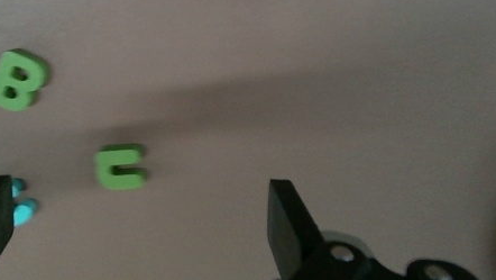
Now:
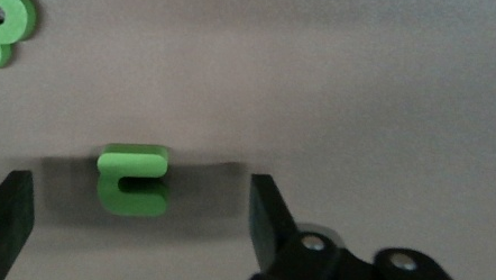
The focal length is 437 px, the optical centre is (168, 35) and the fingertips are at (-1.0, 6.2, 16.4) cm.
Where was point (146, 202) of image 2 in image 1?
[129, 179]
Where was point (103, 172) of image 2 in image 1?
[98, 163]
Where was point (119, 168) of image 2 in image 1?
[108, 160]
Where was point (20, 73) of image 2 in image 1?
[42, 108]
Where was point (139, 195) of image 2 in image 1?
[124, 175]
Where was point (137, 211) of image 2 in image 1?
[123, 186]
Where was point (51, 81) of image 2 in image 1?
[62, 110]
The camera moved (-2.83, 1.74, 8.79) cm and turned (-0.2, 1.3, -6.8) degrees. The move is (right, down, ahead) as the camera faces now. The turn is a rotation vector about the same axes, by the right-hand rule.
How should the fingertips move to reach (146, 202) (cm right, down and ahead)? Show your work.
Match in image 1: (129, 179)
Lens distortion: small
With the camera's turn undone = (129, 179) rotated by (0.2, -1.3, 6.8) degrees = (102, 171)
Shift in x = 102 - 146 = -44 px
Pixels from centre = 102 - 168 = -66 px
Depth = (focal length · move right - pixels from centre · move ahead) / shift = (437 · (-2.83) - (-66) · 8.79) / (-44) = (-1236.71 - (-580.14)) / (-44) = -656.57 / (-44) = 14.9 cm
Right of the camera = (x - centre x) · depth / focal length = (146 - 168) · 14.9 / 437 = -0.8 cm
Down from the camera = (y - centre y) · depth / focal length = (202 - 35) · 14.9 / 437 = 5.7 cm
Offset = (right, down, depth) - fingertips = (-0.8, 5.7, 14.9) - (-1.0, 6.2, 16.4) = (0.2, -0.5, -1.5) cm
Would closing now pinch that exact spot? yes
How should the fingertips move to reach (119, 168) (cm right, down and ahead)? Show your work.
Match in image 1: (108, 160)
Lens distortion: small
With the camera's turn undone = (108, 160) rotated by (0.2, -1.3, 6.8) degrees = (84, 150)
Shift in x = 84 - 119 = -35 px
Pixels from centre = 84 - 168 = -84 px
Depth = (focal length · move right - pixels from centre · move ahead) / shift = (437 · (-2.83) - (-84) · 8.79) / (-35) = (-1236.71 - (-738.36)) / (-35) = -498.35 / (-35) = 14.2 cm
Right of the camera = (x - centre x) · depth / focal length = (119 - 168) · 14.2 / 437 = -1.6 cm
Down from the camera = (y - centre y) · depth / focal length = (168 - 35) · 14.2 / 437 = 4.3 cm
Offset = (right, down, depth) - fingertips = (-1.6, 4.3, 14.2) - (-1.0, 6.2, 16.4) = (-0.6, -1.9, -2.2) cm
Would closing now pinch that exact spot? no
